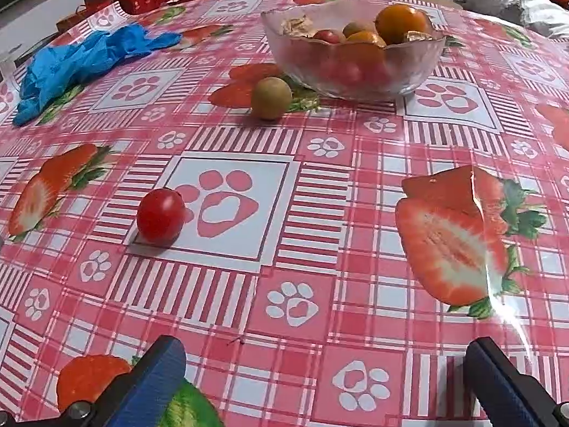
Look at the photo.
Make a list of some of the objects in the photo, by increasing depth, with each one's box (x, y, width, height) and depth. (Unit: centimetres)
- orange fruit: [56, 355, 75, 57], 10.3 cm
- red cherry tomato: [137, 188, 49, 58], 12.9 cm
- brown round fruit: [251, 77, 42, 44], 18.1 cm
- brown round fruit: [312, 29, 34, 15], 19.6 cm
- orange fruit: [347, 30, 39, 18], 19.6 cm
- orange fruit: [375, 3, 57, 41], 20.0 cm
- brown round fruit: [342, 21, 33, 17], 22.5 cm

